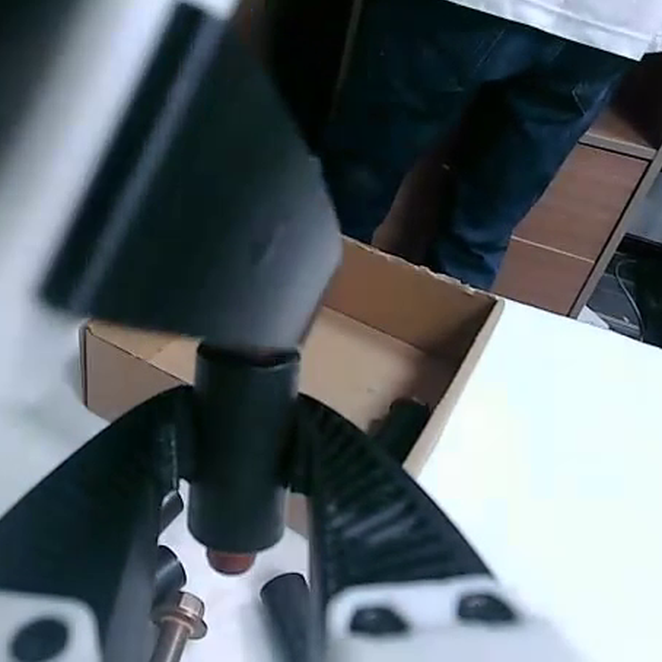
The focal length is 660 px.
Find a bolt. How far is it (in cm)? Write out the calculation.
Pixel: (181, 621)
Endpoints: (158, 626), (206, 629)
Size in pixels = sqrt((206 - 158)**2 + (629 - 626)**2) = 48 px
Actual size ~ 1.7 cm
Distance = focal length * actual size / size in pixels = 660 * 1.7 / 48 = 23.4 cm
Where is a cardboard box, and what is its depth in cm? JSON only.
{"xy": [401, 330], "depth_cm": 38.4}
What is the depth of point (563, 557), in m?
0.286
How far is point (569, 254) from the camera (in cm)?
111.7
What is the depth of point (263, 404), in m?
0.126
